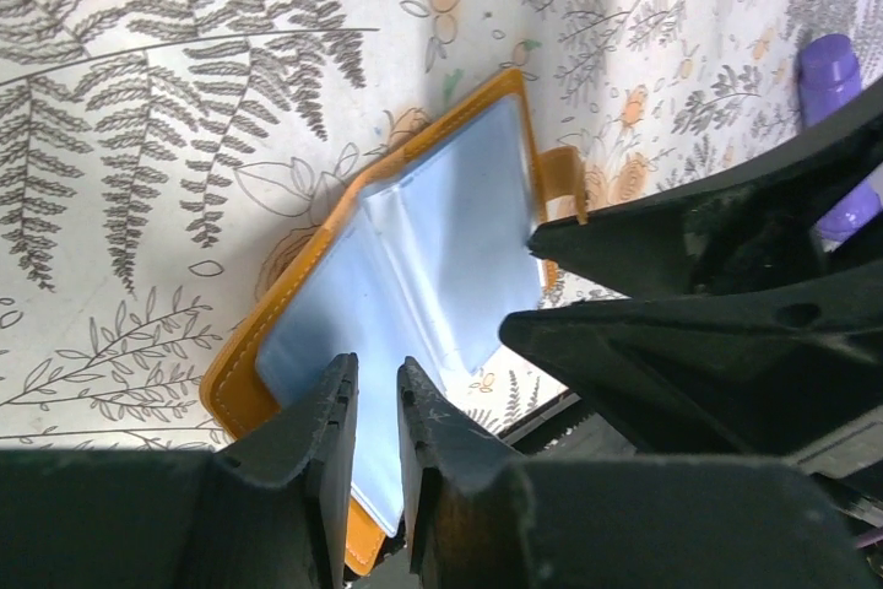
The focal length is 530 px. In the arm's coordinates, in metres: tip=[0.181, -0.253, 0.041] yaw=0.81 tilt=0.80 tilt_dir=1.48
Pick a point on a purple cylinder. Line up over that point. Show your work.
Purple cylinder: at (829, 68)
Going straight down, the gripper lands at: (350, 350)
Offset right in the picture: about 0.379 m
Offset up in the picture: about 0.079 m
Picture right, in the arm's axes = (cos(yaw), sin(yaw)) = (cos(0.81), sin(0.81)) = (0.689, 0.724)
Picture up, in the arm's axes = (-sin(yaw), cos(yaw)) = (-0.724, 0.689)
Move = offset right * picture right + offset up * picture up = 0.379 * (0.689, 0.724) + 0.079 * (-0.724, 0.689) = (0.204, 0.329) m
Goal = tip + move = (0.181, -0.253) + (0.204, 0.329) = (0.385, 0.076) m
Distance to move = sqrt(0.204^2 + 0.329^2) = 0.387 m
Lined up before the move (within 0.02 m)? 0.387 >= 0.02, so no
